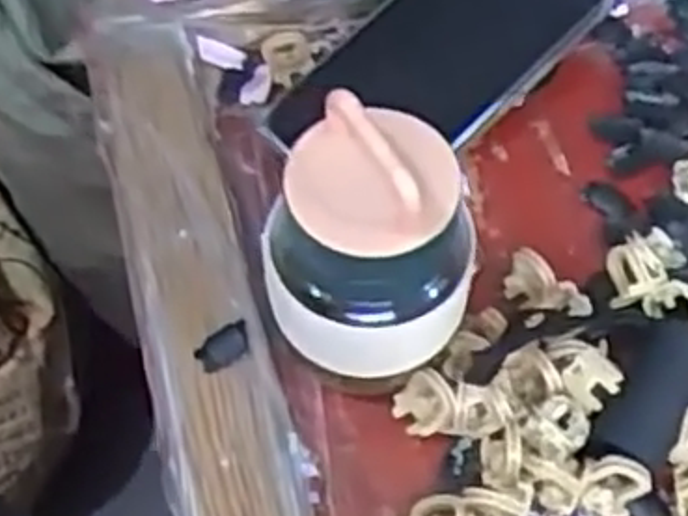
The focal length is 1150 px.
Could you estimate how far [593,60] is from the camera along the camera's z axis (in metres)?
0.56

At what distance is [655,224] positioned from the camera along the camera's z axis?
19.61 inches

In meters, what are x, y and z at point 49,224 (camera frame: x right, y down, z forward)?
(-0.251, -0.029, 0.984)

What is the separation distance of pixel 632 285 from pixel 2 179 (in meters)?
0.65

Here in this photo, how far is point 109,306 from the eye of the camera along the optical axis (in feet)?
3.38

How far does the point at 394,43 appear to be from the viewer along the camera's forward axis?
0.55 meters

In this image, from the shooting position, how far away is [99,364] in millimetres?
1062

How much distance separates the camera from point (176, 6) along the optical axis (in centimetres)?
55.4

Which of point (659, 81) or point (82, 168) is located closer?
point (659, 81)

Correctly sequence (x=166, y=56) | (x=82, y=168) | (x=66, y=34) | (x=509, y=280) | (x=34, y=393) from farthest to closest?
(x=34, y=393)
(x=82, y=168)
(x=66, y=34)
(x=166, y=56)
(x=509, y=280)

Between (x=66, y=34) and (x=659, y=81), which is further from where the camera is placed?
(x=66, y=34)

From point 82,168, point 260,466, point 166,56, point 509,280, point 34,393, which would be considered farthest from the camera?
point 34,393

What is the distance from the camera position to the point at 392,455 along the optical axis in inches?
18.07

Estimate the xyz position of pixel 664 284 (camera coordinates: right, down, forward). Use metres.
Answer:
(0.132, 0.011, 0.471)

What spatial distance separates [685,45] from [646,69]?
28 mm

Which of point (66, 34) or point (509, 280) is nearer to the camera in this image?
point (509, 280)

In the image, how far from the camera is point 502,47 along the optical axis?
0.54 meters

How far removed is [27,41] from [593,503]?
50.8cm

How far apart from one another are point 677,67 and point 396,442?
235 millimetres

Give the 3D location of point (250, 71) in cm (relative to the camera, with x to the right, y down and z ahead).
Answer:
(-4.4, -8.9, 54.7)

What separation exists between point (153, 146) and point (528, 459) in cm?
21.3

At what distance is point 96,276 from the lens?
100.2cm

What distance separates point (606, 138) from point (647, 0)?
90 mm
